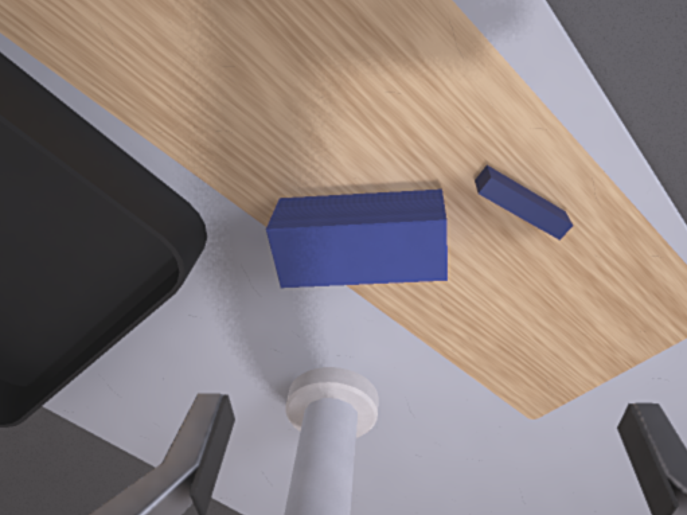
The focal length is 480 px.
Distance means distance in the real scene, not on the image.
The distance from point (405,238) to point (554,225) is 11.0 centimetres.
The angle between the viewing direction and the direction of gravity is 37 deg.
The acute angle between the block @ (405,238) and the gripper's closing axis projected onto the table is 5 deg.
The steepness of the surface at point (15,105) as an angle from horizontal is 90 deg.
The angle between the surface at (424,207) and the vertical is 0 deg.
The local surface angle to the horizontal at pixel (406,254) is 0 deg.
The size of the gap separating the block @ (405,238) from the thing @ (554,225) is 2.4 centimetres.
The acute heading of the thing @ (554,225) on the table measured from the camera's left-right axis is 28 deg.
